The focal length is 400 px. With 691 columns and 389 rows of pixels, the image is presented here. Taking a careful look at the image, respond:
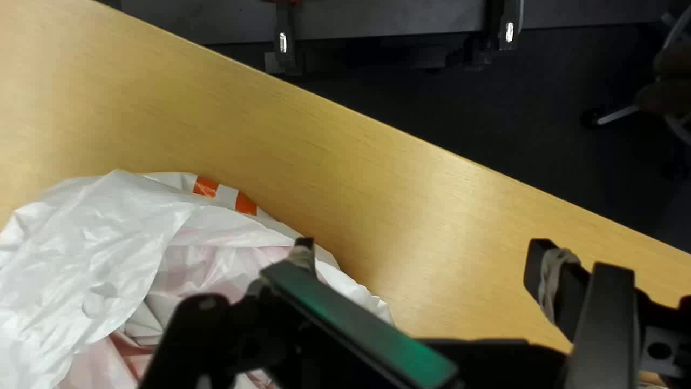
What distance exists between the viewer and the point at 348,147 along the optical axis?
0.430 metres

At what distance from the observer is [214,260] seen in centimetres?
45.0

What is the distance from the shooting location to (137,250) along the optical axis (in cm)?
35.0

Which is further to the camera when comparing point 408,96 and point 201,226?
point 408,96

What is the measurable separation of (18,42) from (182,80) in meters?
0.172

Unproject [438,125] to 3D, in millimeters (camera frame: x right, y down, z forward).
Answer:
(290, -228, 1259)

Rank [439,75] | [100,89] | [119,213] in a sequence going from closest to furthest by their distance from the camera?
[119,213] → [100,89] → [439,75]

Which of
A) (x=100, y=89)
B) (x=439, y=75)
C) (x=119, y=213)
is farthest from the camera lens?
(x=439, y=75)

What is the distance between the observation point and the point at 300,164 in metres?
0.435

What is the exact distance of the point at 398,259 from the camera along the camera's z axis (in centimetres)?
45.6

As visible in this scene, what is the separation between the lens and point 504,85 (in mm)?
1228

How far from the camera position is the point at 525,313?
1.521 feet

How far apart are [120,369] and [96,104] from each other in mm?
279

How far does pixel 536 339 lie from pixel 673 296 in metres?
0.160

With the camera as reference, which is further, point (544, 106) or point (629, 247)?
point (544, 106)

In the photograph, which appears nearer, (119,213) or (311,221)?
(119,213)

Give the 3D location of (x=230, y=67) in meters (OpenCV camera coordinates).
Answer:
(-0.122, -0.135, 0.414)

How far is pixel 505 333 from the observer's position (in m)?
0.470

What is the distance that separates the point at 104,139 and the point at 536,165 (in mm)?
1220

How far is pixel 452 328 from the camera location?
0.468 meters

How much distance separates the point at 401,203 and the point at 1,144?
1.450ft

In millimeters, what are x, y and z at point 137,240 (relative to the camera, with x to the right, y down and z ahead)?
(-183, 38, 347)

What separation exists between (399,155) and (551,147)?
103.3 centimetres
